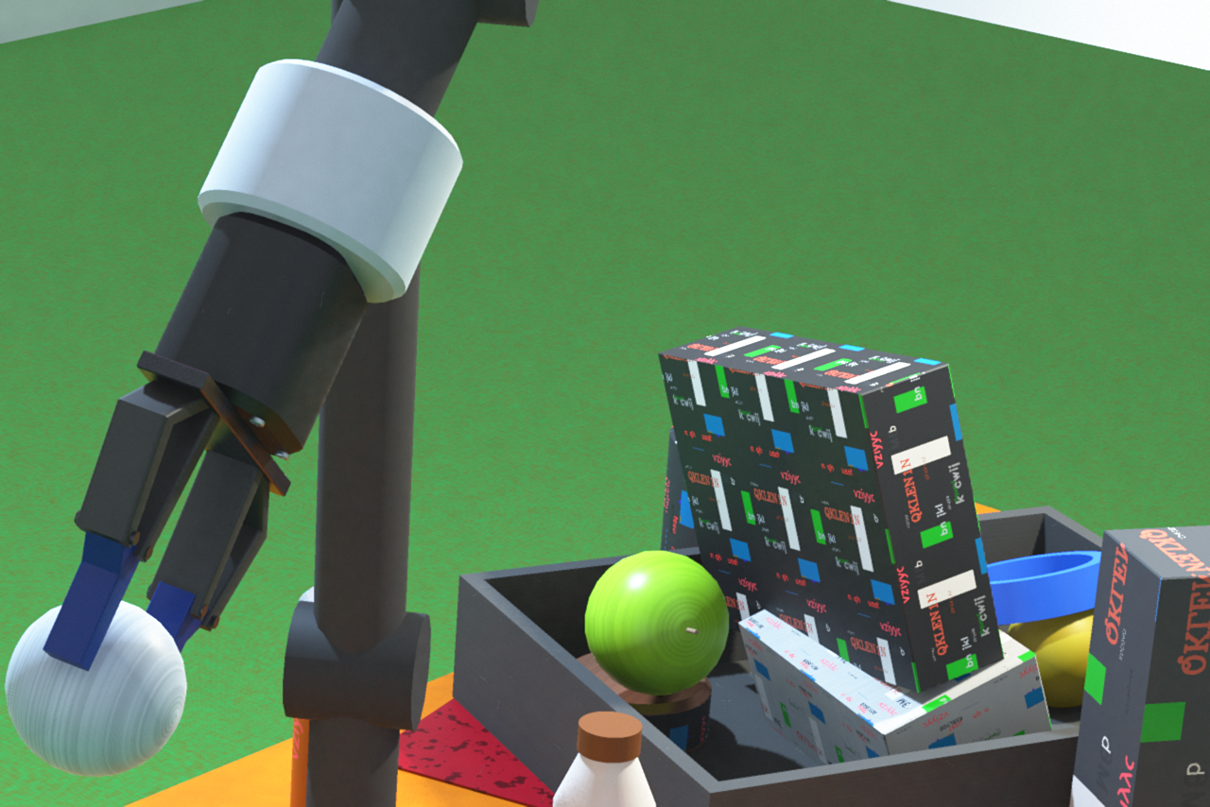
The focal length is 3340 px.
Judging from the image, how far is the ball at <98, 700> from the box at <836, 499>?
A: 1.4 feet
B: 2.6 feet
B
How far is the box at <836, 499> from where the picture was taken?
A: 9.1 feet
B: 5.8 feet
B
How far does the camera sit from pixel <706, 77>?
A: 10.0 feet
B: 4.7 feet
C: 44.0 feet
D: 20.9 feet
D
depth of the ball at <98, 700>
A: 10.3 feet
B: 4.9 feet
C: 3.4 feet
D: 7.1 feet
C
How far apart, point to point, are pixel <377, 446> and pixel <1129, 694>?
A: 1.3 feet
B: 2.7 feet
A
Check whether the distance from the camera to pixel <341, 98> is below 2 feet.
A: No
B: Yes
A
